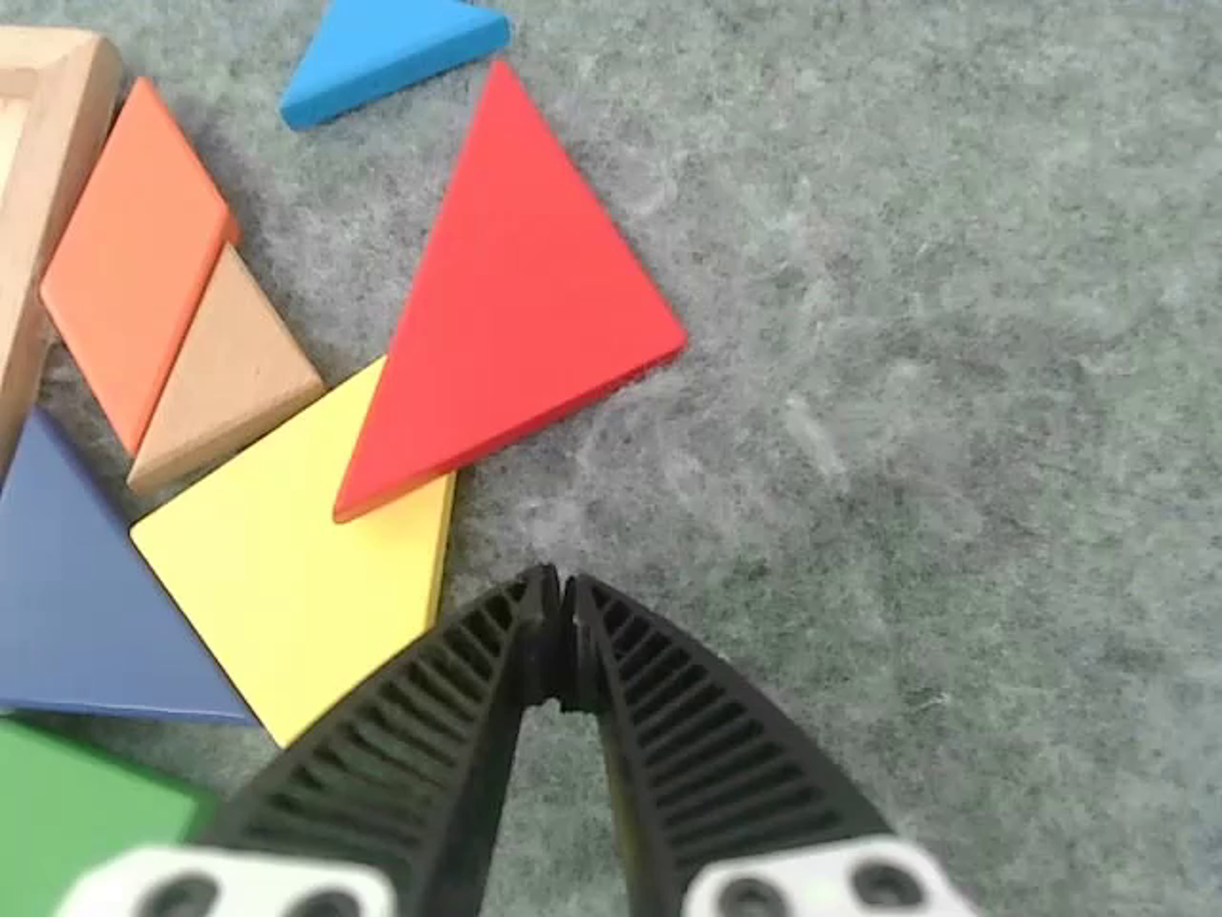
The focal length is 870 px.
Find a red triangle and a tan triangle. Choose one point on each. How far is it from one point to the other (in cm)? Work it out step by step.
Red triangle: at (531, 314), depth ≈ 15.1 cm
Tan triangle: at (243, 377), depth ≈ 15.1 cm
Offset in the image plane ≈ 5.1 cm
Depth offset = 15.1 - 15.1 = 0.0 cm
Total distance = √(offset in the image plane² + depth offset²) = √(5.1² + 0.0²) = 5.1 cm
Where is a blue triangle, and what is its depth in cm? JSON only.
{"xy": [96, 640], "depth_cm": 13.5}
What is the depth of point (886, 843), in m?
0.08
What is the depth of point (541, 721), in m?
0.14
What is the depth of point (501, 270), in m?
0.15
